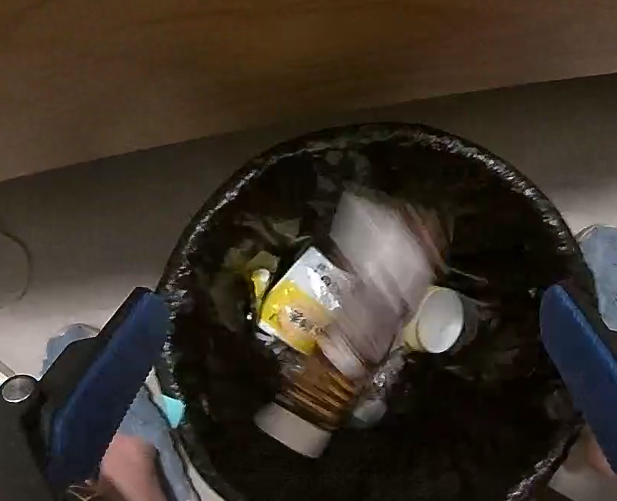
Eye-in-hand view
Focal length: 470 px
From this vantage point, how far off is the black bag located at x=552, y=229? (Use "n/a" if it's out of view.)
0.275 m

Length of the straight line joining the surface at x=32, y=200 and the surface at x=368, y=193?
0.482 m

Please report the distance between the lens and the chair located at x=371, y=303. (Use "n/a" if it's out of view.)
n/a

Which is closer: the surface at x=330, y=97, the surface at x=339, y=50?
the surface at x=339, y=50

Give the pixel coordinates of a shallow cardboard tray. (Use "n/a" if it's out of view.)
n/a

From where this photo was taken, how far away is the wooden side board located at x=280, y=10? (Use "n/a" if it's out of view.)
0.185 m

